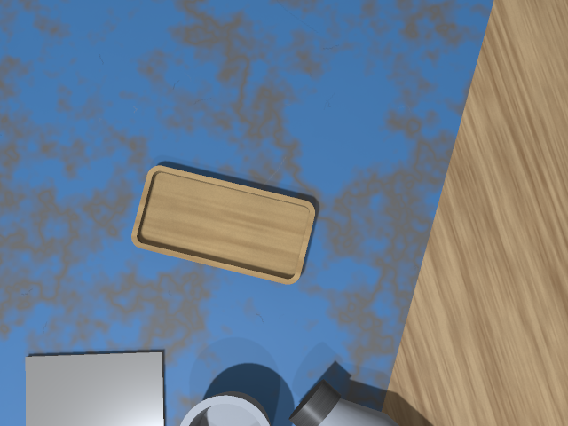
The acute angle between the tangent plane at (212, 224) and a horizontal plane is 0°.
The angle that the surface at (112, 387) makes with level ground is 0°.
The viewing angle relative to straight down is 5°.
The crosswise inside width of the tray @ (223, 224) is 4 centimetres.
